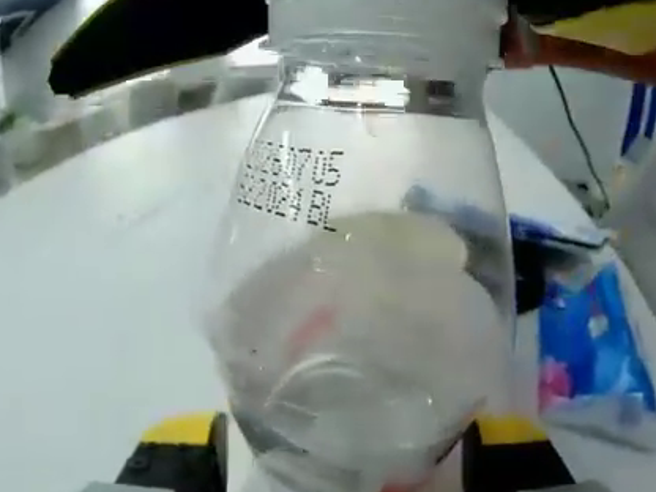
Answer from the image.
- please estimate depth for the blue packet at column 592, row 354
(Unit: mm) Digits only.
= 157
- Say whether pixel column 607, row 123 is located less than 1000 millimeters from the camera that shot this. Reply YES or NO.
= NO
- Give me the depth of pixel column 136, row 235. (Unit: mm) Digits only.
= 317
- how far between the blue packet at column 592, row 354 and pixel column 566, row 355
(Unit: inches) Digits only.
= 0.8
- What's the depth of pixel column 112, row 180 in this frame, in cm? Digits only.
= 49.4
